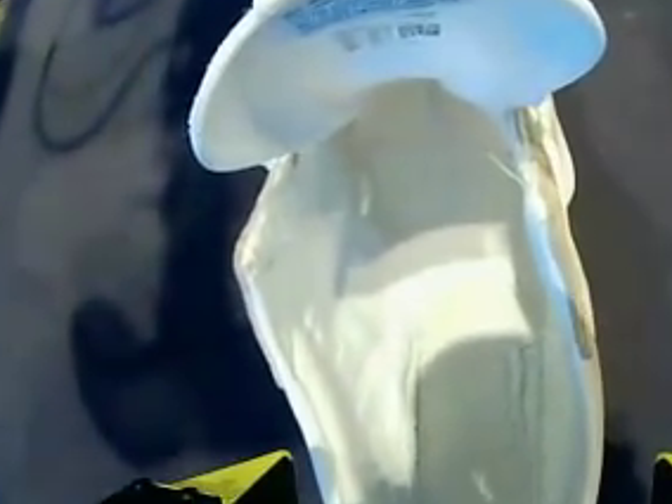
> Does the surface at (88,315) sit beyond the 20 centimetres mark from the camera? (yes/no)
yes
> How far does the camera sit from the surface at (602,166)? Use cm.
Close to 20.6 centimetres.
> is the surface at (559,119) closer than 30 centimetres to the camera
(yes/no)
yes
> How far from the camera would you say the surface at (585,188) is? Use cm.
About 20.6 centimetres from the camera.
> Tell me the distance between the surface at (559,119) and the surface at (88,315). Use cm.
Estimated: 28.5 centimetres.
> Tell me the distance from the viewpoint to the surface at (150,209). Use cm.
Approximately 27.7 centimetres.
